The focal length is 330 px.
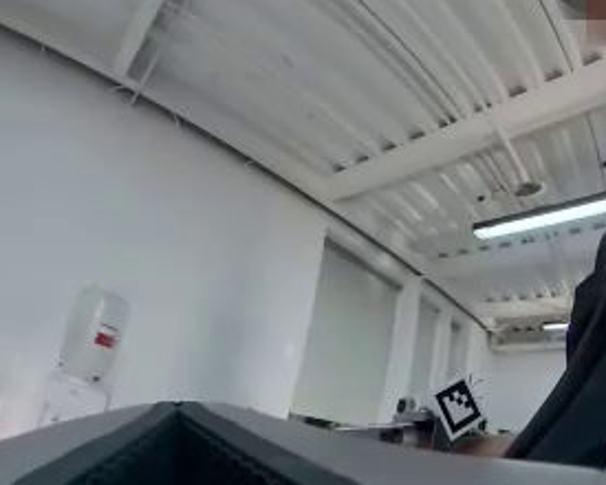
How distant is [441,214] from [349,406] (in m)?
2.043

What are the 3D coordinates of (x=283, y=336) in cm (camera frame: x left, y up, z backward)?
(13.5, -74.4, -265.1)

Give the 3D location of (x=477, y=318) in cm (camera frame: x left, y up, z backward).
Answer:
(-269.1, -111.5, -518.4)

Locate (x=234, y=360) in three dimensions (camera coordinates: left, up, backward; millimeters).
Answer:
(454, -852, -2298)

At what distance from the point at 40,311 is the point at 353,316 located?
289.1 cm

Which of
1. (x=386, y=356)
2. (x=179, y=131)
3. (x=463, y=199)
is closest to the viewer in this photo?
(x=179, y=131)

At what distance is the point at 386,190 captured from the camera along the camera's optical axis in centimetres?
312.7

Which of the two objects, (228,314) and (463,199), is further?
(463,199)

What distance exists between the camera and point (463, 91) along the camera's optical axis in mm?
2043

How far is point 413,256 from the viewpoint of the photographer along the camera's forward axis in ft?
13.073

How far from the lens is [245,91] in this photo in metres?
2.236

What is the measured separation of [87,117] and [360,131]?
1.956 metres

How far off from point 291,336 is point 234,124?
1747 mm

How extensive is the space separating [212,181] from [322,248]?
1.231 metres

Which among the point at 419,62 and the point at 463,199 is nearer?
the point at 419,62

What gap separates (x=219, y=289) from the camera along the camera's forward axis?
91.03 inches

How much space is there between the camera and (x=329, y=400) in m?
3.081

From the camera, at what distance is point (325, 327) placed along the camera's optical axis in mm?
3192

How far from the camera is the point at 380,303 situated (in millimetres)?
3931

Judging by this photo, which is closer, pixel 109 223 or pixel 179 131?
pixel 109 223

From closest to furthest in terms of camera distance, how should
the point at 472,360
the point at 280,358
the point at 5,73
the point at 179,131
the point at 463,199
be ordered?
1. the point at 5,73
2. the point at 179,131
3. the point at 280,358
4. the point at 463,199
5. the point at 472,360

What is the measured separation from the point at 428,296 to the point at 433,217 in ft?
4.746

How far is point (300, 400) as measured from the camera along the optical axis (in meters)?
2.822
